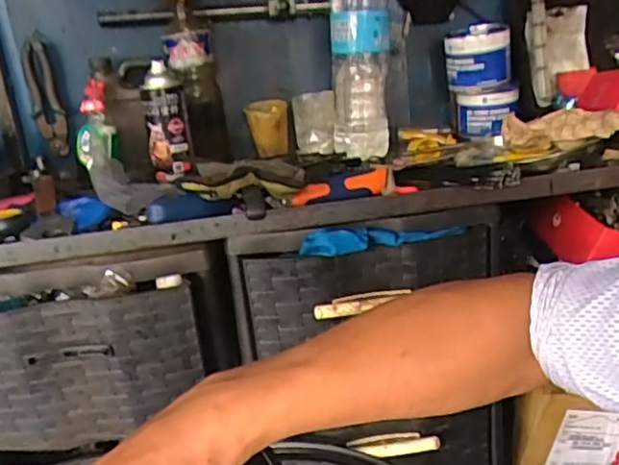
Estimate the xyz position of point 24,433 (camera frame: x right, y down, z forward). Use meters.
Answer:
(-0.342, 0.241, 0.748)

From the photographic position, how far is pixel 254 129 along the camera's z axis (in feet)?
3.461

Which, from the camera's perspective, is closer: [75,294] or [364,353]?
[364,353]

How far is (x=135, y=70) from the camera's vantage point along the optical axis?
0.990m

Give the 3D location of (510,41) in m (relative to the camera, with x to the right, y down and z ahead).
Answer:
(0.328, -0.310, 1.014)

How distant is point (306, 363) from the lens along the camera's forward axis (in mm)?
363

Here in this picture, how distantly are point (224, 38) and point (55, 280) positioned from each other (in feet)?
1.745

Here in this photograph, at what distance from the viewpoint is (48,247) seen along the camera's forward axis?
69.4 centimetres

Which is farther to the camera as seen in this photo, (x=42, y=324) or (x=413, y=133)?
(x=413, y=133)

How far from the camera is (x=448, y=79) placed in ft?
3.437

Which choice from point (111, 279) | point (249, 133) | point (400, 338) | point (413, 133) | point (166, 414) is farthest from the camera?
point (249, 133)

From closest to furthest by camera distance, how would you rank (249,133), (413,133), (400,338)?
(400,338) < (413,133) < (249,133)

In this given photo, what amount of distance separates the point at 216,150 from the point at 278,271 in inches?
16.54

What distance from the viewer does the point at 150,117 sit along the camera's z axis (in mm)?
916

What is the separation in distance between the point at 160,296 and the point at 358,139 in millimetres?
432

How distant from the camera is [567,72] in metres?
1.043

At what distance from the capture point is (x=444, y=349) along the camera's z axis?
378 mm

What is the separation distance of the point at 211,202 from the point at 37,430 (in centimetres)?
35.0

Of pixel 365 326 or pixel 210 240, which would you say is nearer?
pixel 365 326

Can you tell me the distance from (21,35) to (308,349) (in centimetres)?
88.1

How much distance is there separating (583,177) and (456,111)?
1.296 ft

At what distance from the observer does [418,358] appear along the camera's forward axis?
374 mm

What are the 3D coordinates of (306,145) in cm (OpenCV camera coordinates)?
(-0.6, -14.9, 106.8)
